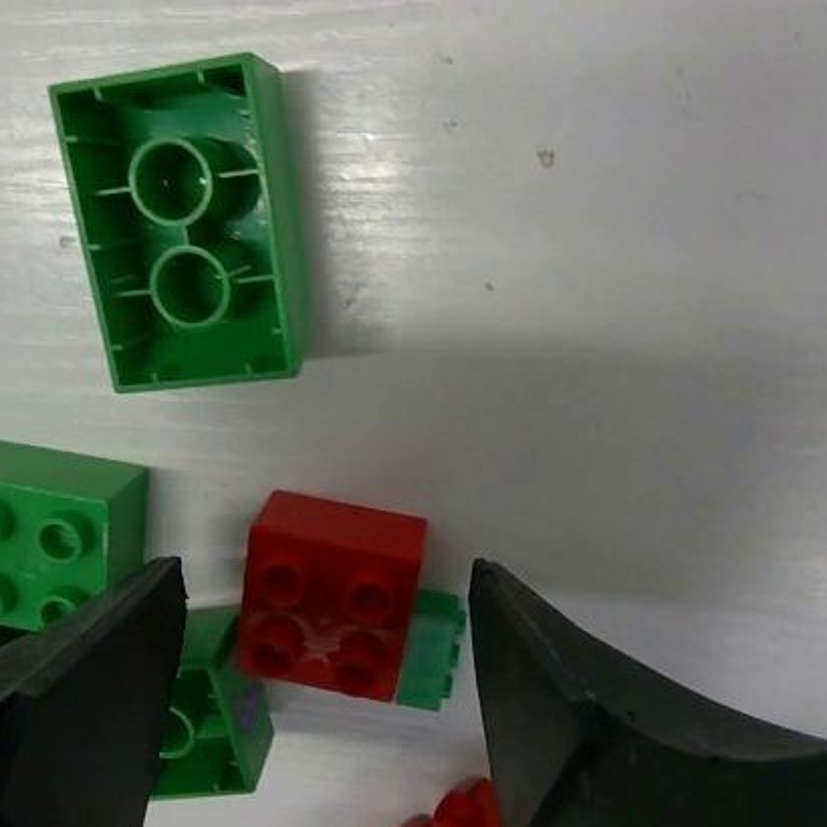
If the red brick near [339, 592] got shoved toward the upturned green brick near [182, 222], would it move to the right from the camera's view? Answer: no
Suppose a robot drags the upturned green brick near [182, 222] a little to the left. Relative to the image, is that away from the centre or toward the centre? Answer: away from the centre
